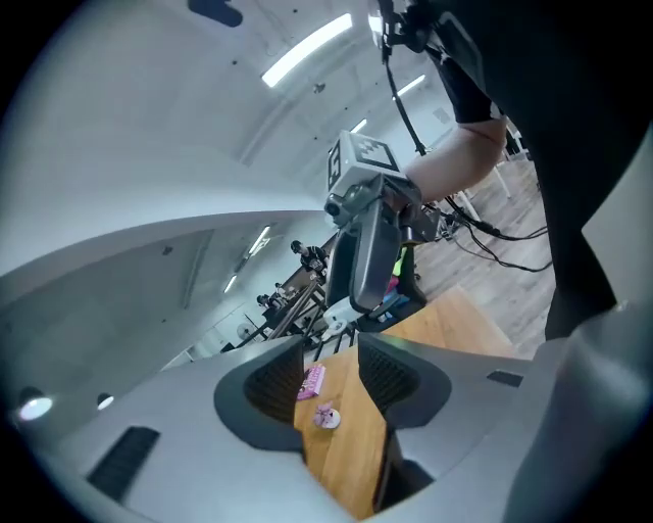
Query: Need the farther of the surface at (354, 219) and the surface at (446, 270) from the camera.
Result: the surface at (446, 270)
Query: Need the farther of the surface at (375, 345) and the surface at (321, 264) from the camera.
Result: the surface at (321, 264)
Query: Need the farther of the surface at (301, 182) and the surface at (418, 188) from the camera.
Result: the surface at (301, 182)
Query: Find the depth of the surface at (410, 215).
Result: roughly 15.5 cm
